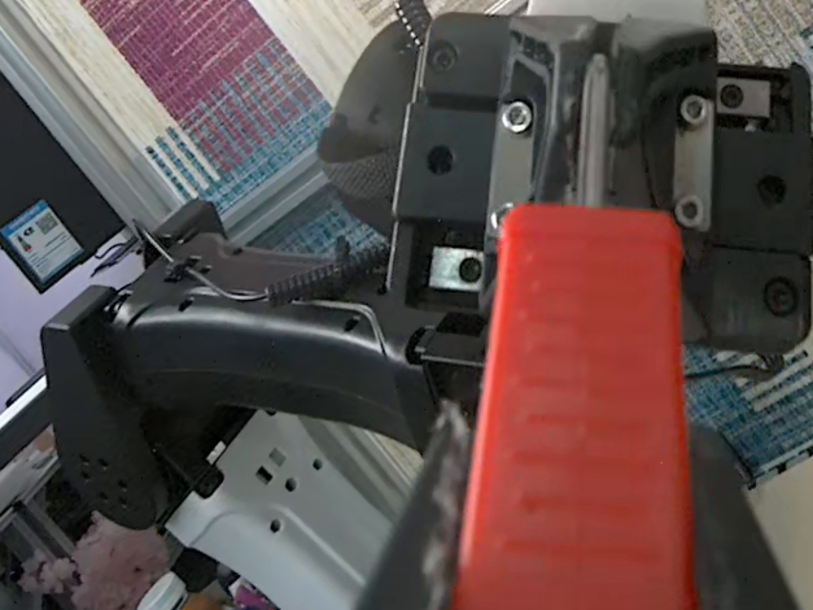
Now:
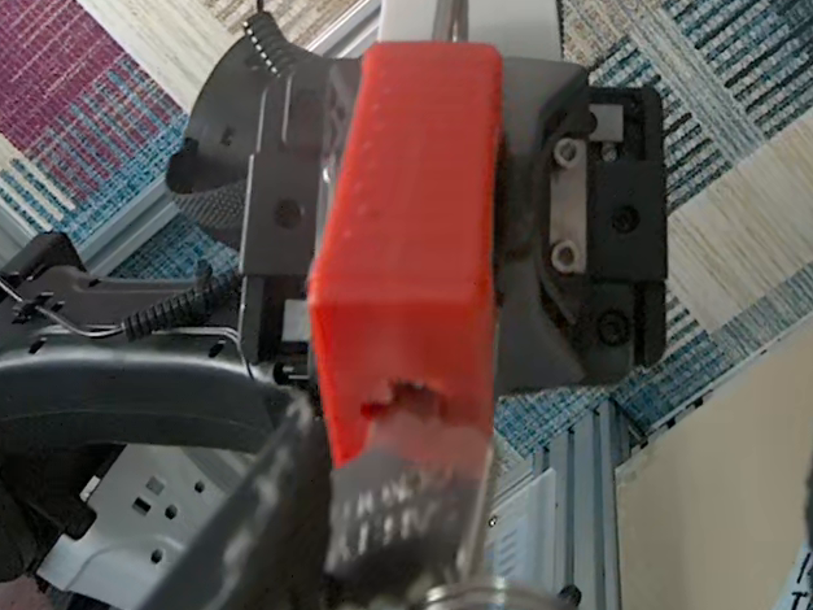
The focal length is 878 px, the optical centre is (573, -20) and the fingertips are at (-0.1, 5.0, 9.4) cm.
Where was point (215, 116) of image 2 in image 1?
[363, 96]
